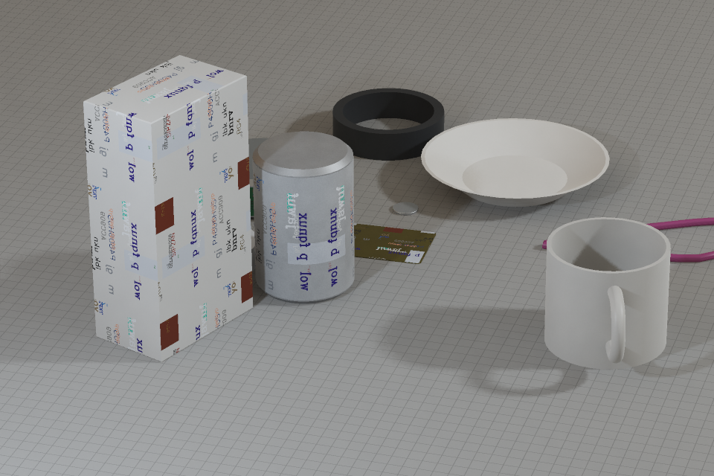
- Which lies at the greater depth: the plate located at [515, 161] or the box located at [169, 205]?
= plate
- please estimate depth for the mug located at [607, 292]
Report lengths in feet. No need to be exact. Just the number.
= 7
- distance camera the can located at [303, 216]
Report lengths in feet. No need to be exact. Just the number.
= 7
- So how far away from us is the spot at pixel [561, 356] in this picture in feet? No need to be exact. Just the number.
= 7
